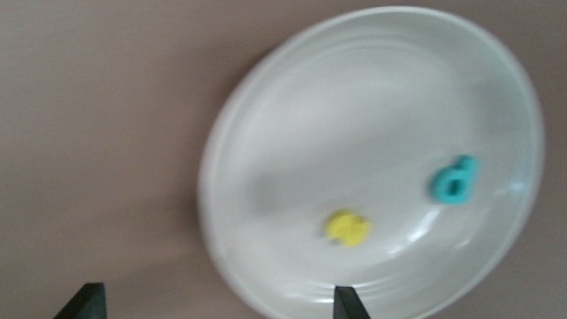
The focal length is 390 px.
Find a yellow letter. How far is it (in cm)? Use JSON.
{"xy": [347, 228], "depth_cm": 24.6}
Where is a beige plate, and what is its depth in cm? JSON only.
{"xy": [226, 121], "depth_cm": 20.1}
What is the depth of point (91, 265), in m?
0.240
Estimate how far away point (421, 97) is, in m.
0.228
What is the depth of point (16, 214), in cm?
22.5
